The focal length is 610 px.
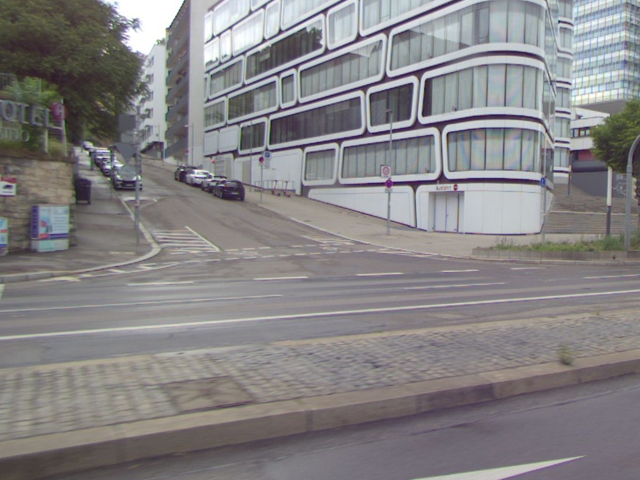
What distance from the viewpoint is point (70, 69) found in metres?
45.2

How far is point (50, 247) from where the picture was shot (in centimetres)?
1971

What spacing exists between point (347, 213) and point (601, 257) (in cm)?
2038

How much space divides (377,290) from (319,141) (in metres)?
39.6

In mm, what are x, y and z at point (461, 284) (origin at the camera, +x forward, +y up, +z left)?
(13571, -981, -3224)

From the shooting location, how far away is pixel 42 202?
805 inches

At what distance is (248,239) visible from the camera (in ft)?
82.0

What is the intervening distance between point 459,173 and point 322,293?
2558cm

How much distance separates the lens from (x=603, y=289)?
12351 mm

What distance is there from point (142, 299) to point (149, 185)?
38.8 m

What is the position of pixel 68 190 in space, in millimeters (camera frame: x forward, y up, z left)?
(21933, 1608, 8229)

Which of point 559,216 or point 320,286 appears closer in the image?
point 320,286

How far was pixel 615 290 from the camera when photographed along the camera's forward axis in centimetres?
1208

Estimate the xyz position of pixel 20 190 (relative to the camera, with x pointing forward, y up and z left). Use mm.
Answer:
(20182, 1473, 8927)

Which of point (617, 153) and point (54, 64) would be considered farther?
point (54, 64)

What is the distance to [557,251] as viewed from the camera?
22.6 meters

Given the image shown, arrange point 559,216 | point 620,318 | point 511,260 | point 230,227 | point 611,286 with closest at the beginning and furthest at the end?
point 620,318 → point 611,286 → point 511,260 → point 230,227 → point 559,216

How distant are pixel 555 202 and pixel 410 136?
12.2 metres

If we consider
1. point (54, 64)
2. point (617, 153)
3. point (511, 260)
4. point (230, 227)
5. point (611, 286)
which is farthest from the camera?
point (54, 64)

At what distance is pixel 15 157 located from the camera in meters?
20.0

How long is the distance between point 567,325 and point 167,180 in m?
50.5

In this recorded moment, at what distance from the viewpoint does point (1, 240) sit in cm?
1923

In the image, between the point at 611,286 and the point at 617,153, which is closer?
the point at 611,286
